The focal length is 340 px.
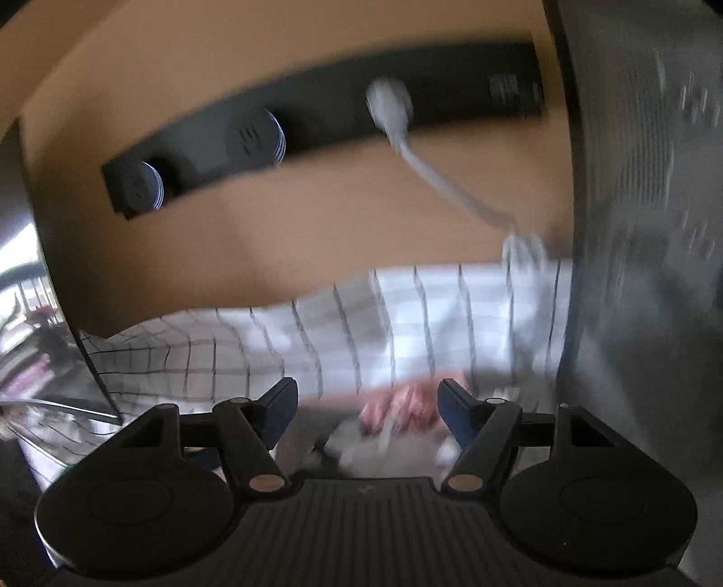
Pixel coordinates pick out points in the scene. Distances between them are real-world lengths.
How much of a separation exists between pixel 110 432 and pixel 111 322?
18.8cm

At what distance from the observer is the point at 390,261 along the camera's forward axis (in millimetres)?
355

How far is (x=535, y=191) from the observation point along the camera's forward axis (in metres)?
0.295

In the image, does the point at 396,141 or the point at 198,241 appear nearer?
the point at 396,141

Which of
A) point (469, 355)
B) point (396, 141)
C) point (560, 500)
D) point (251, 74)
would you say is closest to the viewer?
point (560, 500)

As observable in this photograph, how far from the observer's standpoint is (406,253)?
34.8 cm

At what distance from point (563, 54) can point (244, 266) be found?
38.2 centimetres

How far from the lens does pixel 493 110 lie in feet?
0.837

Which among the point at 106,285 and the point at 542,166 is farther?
the point at 106,285

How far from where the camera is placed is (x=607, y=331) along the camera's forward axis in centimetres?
21.3

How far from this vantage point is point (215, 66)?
0.850 ft

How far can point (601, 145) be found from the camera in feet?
0.541

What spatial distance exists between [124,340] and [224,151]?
0.336 meters

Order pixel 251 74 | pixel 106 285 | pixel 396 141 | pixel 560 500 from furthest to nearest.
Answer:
pixel 106 285
pixel 251 74
pixel 396 141
pixel 560 500

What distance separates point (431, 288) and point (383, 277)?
0.175 feet

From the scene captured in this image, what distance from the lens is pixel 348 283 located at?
363mm

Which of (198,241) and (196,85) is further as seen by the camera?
(198,241)

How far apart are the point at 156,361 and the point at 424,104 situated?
0.483 metres

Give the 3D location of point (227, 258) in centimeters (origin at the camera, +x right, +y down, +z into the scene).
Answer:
(-16.6, -5.7, 37.3)

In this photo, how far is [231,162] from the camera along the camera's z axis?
0.278 meters

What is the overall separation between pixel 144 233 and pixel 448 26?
0.425 m

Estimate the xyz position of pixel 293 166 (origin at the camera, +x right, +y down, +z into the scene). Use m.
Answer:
(-0.076, -0.141, 0.315)

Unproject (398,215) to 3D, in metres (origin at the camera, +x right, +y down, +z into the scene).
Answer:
(0.031, -0.092, 0.330)
